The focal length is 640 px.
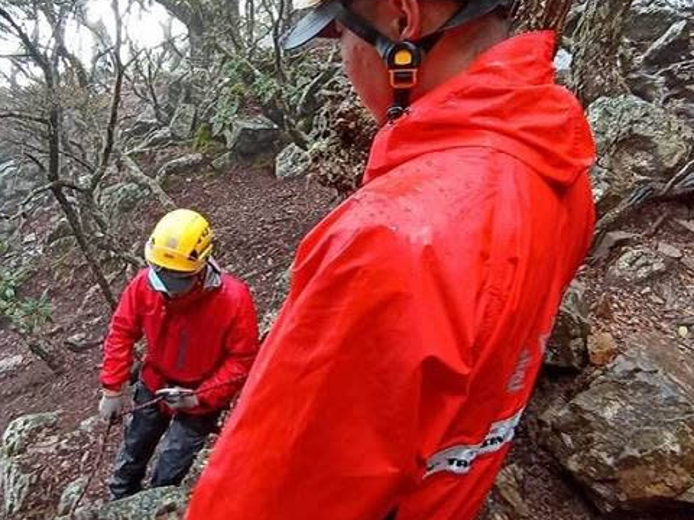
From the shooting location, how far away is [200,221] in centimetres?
437

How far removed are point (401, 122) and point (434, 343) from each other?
57 cm

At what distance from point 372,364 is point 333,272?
18cm

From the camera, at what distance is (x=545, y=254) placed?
4.55 ft

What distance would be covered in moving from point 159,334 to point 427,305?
3726 millimetres

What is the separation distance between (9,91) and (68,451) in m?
6.05

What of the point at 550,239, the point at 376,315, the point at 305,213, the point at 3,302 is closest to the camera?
the point at 376,315

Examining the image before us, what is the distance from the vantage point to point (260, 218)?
27.9 feet

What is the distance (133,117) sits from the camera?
39.4ft

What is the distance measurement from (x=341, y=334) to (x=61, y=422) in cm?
612

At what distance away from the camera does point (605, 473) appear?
330 centimetres

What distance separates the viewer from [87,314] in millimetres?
8608

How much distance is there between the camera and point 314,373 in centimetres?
113

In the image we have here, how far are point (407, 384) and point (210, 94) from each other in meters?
9.40

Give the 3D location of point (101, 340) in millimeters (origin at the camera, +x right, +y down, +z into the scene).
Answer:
(-3114, 1017, 8002)

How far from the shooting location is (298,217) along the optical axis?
26.9ft

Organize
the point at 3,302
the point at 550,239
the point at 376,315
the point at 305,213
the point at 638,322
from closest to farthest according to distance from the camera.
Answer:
the point at 376,315
the point at 550,239
the point at 638,322
the point at 3,302
the point at 305,213

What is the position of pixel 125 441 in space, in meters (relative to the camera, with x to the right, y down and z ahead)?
(-1.73, 1.41, 4.93)

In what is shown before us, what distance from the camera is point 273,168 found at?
9.51m

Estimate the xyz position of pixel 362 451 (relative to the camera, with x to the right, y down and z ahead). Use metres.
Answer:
(0.03, 0.34, 1.14)

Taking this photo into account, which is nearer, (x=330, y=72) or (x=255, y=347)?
(x=255, y=347)

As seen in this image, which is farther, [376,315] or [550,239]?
[550,239]

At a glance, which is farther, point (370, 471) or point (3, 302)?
point (3, 302)
